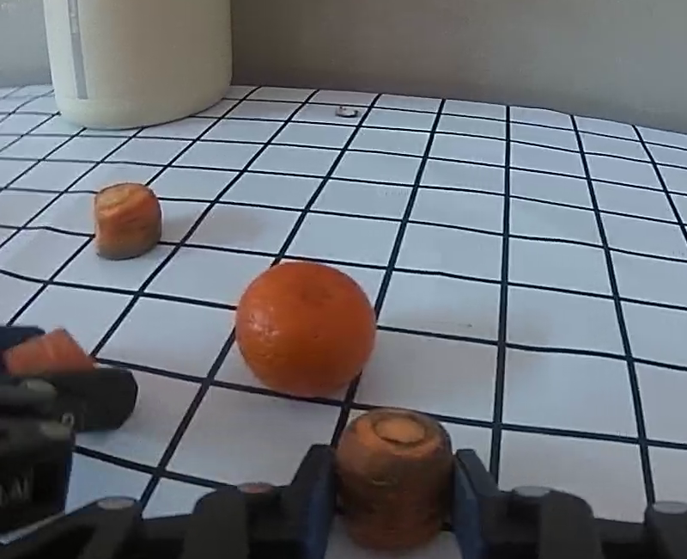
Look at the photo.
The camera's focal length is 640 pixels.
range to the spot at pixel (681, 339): 23 cm.
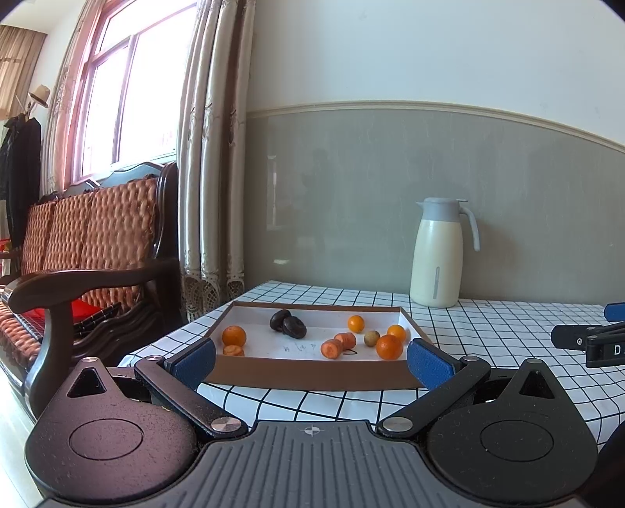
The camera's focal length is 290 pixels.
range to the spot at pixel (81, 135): 136 cm.
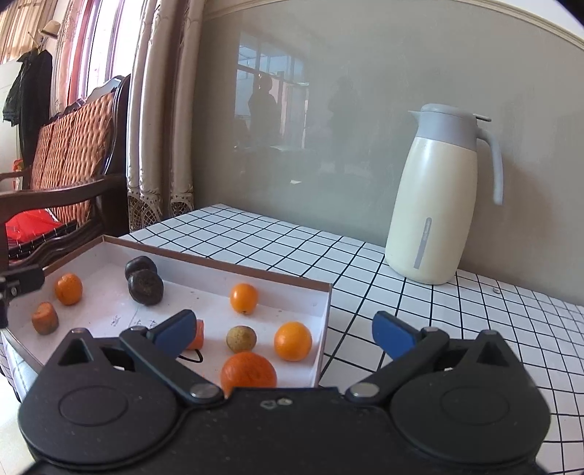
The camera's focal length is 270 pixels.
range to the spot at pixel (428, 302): 35 cm.
